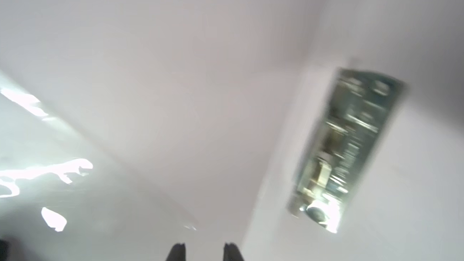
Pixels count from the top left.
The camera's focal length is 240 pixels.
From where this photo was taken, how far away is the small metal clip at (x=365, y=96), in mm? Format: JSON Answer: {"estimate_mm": 139}
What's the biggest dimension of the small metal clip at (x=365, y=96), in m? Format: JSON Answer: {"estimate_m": 0.098}
